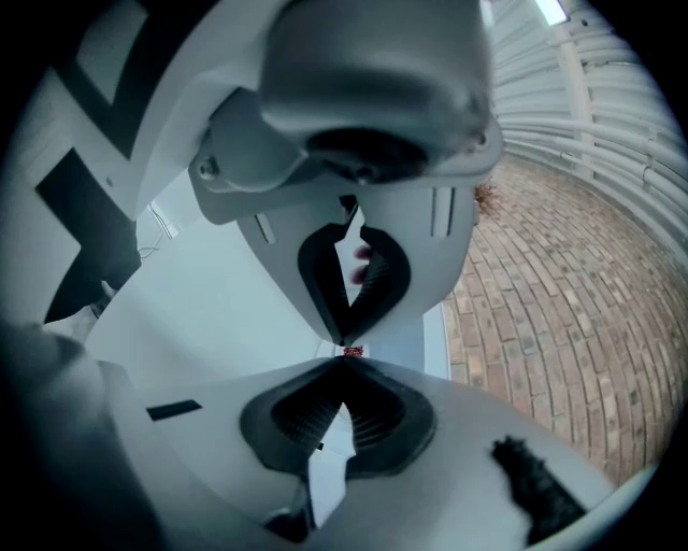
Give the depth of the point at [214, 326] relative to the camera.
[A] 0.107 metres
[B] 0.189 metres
[B]
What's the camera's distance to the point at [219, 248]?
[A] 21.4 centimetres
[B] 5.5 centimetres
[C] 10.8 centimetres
[A]
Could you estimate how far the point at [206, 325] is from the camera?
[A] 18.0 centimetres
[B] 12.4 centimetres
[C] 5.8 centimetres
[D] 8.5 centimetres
[A]
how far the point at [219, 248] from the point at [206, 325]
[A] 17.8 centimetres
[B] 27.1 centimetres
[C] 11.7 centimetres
[C]
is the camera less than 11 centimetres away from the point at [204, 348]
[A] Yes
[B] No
[B]
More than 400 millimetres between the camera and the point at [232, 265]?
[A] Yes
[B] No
[B]
